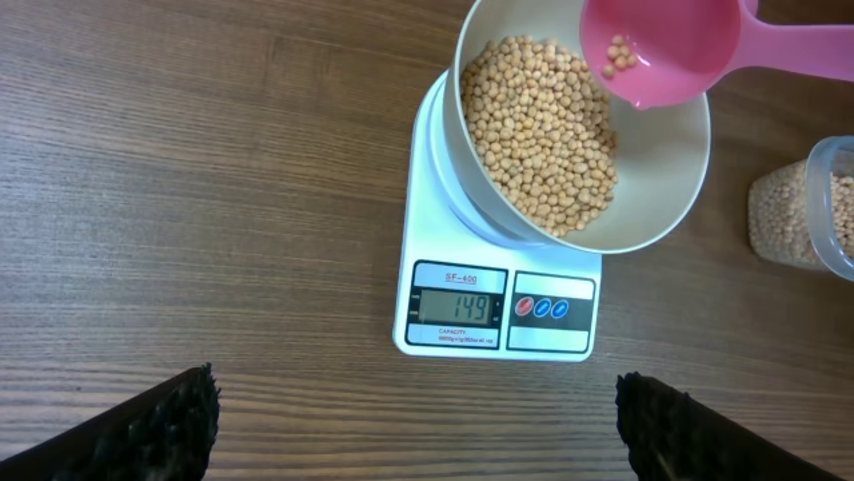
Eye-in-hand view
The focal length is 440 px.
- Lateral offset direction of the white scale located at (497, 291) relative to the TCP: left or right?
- right
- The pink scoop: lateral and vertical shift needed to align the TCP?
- 12.4 cm to the right, then 6.9 cm up
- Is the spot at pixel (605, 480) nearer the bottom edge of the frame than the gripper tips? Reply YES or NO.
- YES
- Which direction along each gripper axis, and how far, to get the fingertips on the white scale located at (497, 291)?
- 4.6 cm to the right, then 8.9 cm down, then 18.0 cm forward
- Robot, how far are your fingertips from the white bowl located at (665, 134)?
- 26.3 cm
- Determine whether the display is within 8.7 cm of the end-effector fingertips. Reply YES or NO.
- NO
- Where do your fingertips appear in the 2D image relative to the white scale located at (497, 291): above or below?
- below
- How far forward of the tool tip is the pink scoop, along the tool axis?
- 15.0 cm
